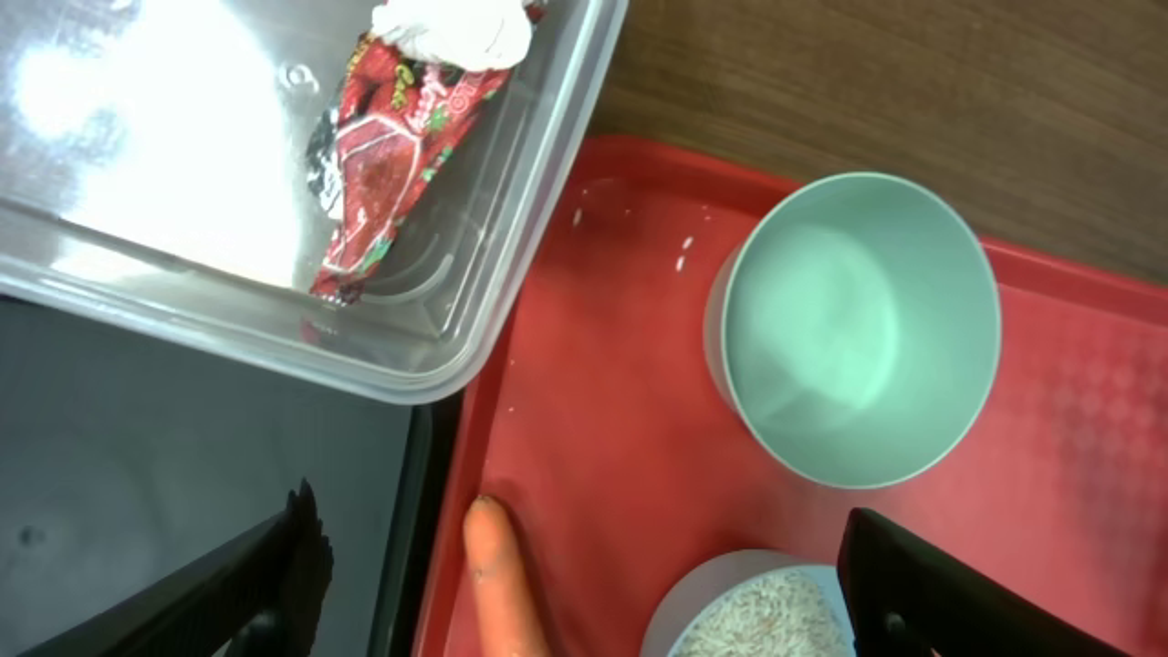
<question>At what distance from the camera does the green bowl appear?
a) 50.3 cm b) 27.3 cm</question>
<answer>b)</answer>
<question>the green bowl broader than 7 cm
a) Yes b) No</question>
<answer>a)</answer>
<question>How far does the camera sit from the red tray?
a) 49.6 cm b) 97.4 cm c) 25.3 cm d) 12.9 cm</question>
<answer>c)</answer>
